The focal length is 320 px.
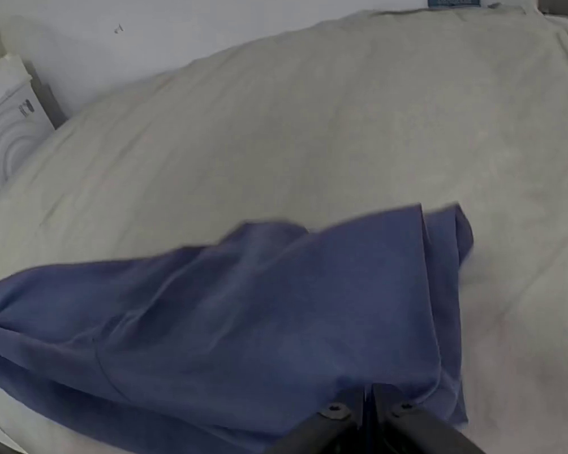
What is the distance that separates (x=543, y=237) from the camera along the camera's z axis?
0.567 feet

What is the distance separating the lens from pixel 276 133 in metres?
0.389

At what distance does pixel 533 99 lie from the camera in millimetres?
273

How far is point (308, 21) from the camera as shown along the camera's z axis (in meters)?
0.981

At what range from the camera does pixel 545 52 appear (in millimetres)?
338

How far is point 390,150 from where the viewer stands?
29.3 cm

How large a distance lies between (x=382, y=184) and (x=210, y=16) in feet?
3.722

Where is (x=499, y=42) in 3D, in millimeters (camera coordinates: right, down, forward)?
(341, -332, 407)

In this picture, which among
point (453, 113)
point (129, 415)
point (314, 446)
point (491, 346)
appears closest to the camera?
point (314, 446)

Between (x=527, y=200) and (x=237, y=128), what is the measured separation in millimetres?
365

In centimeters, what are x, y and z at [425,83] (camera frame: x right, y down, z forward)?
(17.2, -19.1, 36.3)

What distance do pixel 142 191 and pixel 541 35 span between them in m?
0.709

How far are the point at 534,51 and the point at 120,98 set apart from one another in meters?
1.208

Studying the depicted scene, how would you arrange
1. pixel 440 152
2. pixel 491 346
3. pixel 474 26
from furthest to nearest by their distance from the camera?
pixel 474 26, pixel 440 152, pixel 491 346

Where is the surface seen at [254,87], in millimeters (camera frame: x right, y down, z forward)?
(-60, -241, 536)

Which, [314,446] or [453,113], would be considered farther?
[453,113]

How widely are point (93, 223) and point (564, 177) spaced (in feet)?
1.802

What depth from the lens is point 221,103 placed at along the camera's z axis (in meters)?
0.535

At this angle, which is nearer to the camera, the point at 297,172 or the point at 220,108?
the point at 297,172

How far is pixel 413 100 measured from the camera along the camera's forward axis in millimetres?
344

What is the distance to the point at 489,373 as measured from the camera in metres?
0.136

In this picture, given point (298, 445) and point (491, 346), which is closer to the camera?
point (298, 445)

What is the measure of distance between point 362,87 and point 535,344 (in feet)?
1.237
